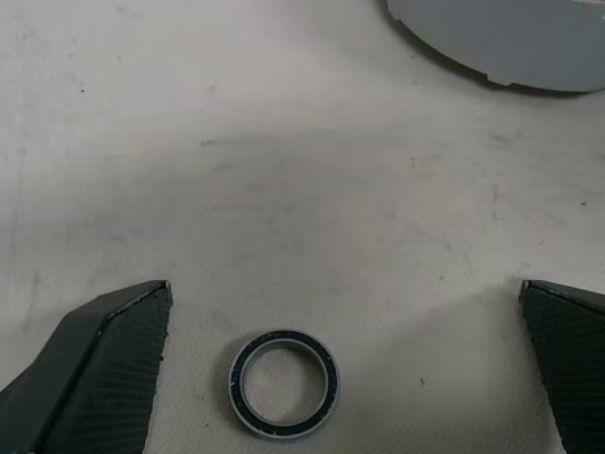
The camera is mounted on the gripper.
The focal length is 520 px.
What is the depth value of pixel <49, 55>, in mm? Roughly is fine. Spell it out.
One hundred forty-nine millimetres.

Farther one, pixel <491, 202> or pixel <54, 370>?
Pixel <491, 202>.

Between pixel <171, 227> and pixel <235, 431>, which is further from where the shot was taken?
Pixel <171, 227>.

how far is it pixel <491, 202> to pixel <49, 55>
Answer in mm. Roughly is fine. Spell it out.
One hundred twenty-eight millimetres.

